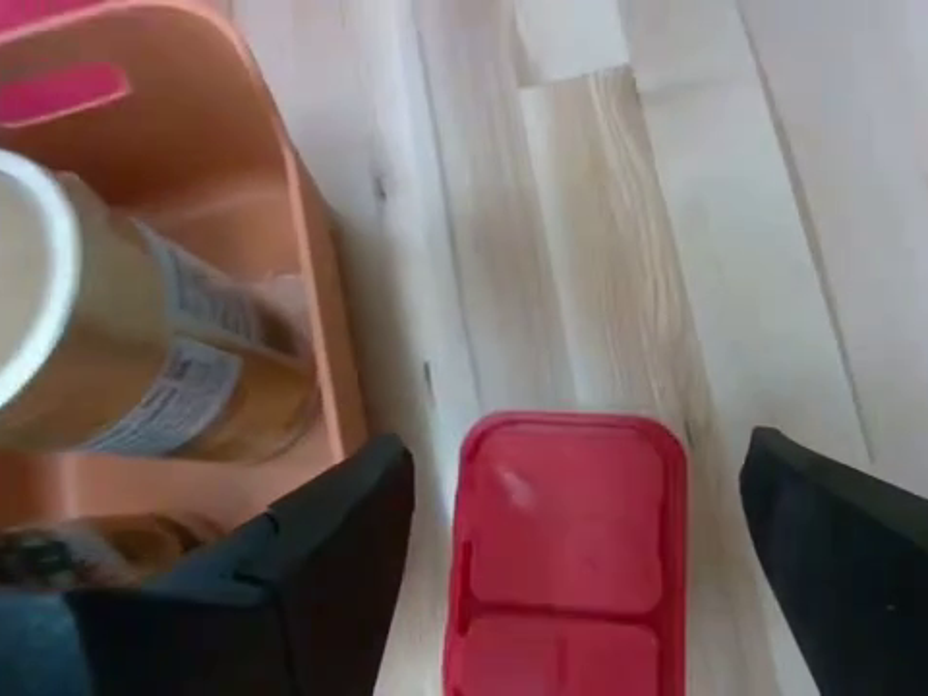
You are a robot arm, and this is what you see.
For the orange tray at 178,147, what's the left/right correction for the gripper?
Left by 130 millimeters
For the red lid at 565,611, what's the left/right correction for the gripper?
Left by 1 millimeter
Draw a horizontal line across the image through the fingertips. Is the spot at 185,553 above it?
No
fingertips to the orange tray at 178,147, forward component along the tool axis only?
133 millimeters
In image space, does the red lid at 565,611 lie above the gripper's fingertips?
No
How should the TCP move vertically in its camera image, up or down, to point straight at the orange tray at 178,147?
Up
